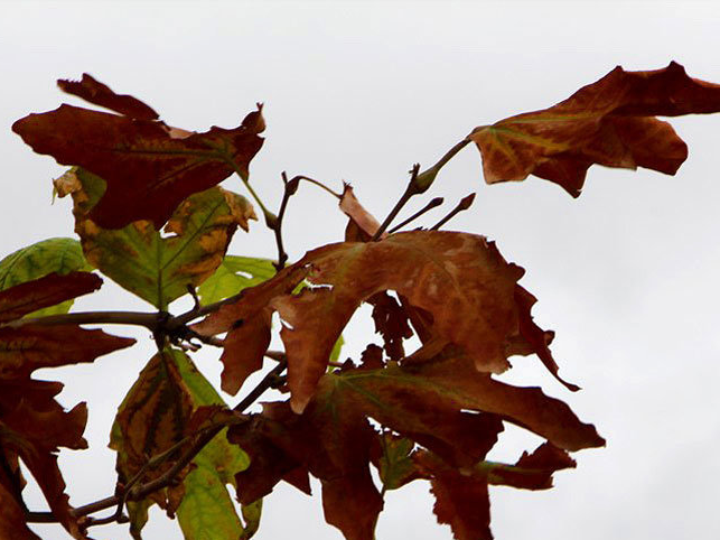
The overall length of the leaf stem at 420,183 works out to 2.5 inches.
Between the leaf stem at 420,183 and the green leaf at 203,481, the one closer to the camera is the leaf stem.
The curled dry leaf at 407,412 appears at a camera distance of 31.9 inches.
